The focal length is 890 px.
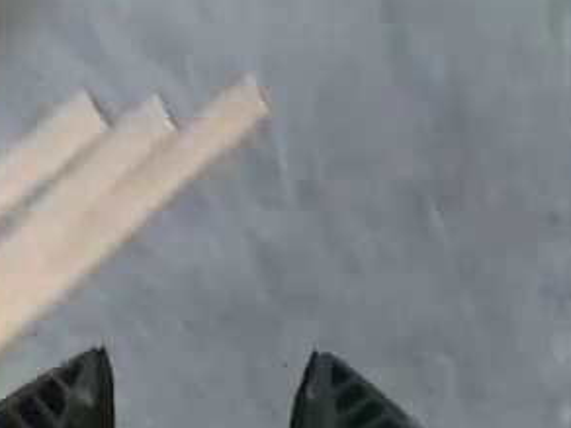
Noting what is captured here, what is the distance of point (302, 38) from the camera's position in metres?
0.283

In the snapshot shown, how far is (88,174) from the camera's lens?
0.888 feet

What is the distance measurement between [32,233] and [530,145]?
159mm

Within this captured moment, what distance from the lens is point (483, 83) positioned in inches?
11.54

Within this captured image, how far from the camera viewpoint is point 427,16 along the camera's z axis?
0.290 metres

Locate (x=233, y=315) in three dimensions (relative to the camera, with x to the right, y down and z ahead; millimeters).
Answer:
(-16, 32, 276)

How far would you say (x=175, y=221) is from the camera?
0.275 m

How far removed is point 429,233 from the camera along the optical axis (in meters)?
0.288

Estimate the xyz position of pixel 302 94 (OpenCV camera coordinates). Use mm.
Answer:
(5, -37, 283)

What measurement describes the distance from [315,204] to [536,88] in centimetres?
7.9

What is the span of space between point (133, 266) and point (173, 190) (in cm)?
2.7

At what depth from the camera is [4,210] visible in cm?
26.6

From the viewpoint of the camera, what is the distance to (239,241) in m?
0.278

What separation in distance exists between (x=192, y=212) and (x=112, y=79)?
0.049 m

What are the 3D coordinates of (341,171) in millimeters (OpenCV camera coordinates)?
(17, -13, 284)

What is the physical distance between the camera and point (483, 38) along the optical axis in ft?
0.963

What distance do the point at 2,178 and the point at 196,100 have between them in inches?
2.56

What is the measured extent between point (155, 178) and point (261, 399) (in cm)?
7.6
